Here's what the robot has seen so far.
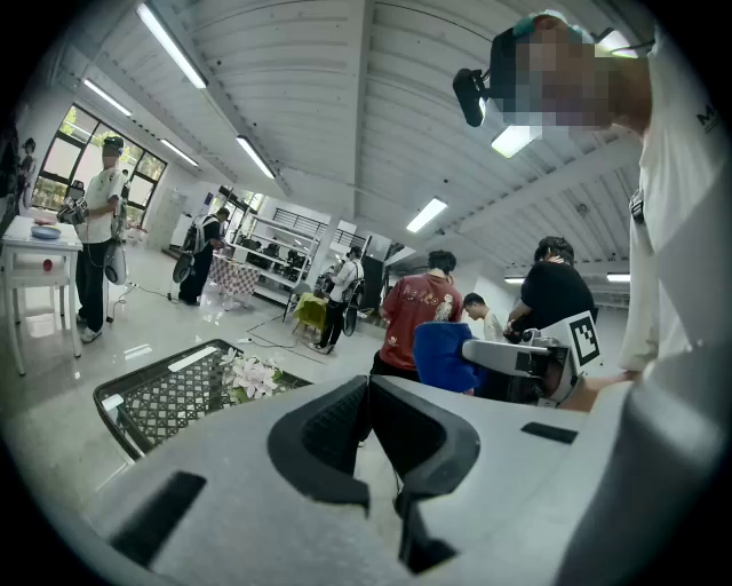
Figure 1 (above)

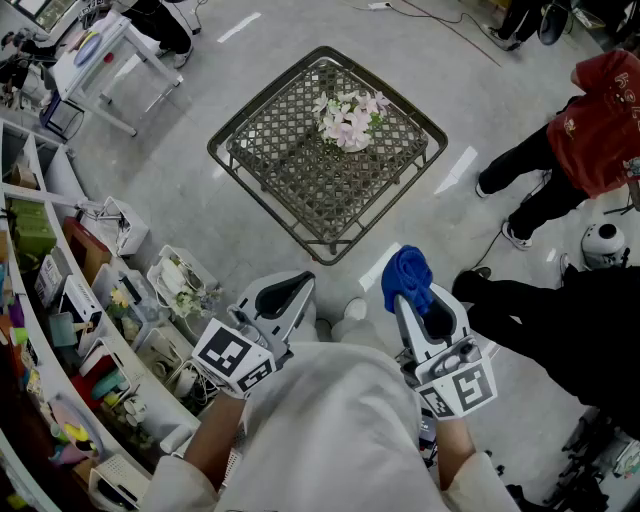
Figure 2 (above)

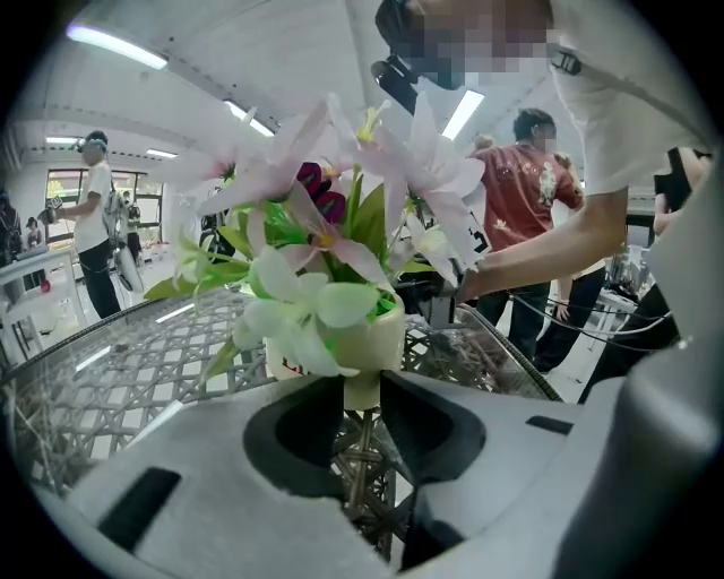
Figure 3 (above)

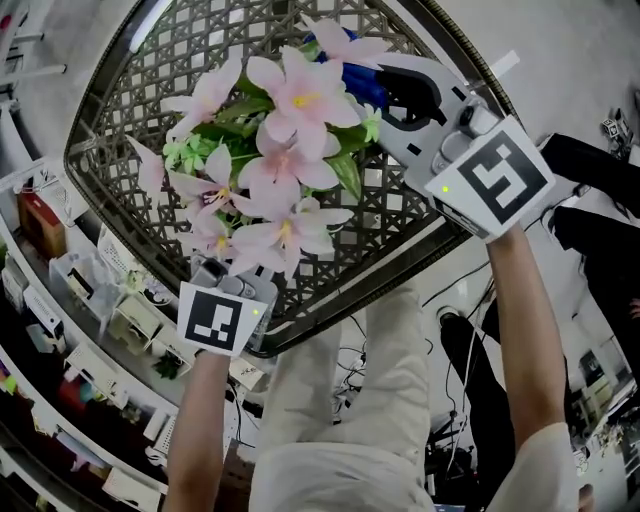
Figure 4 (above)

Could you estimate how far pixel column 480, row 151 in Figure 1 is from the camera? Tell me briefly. About 1.4 metres.
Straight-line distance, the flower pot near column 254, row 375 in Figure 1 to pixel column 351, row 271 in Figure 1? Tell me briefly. roughly 2.1 metres
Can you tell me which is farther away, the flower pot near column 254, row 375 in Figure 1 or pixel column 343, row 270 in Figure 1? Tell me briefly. Looks like pixel column 343, row 270 in Figure 1.
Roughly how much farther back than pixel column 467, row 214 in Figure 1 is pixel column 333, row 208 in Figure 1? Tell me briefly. Something like 1.7 metres.
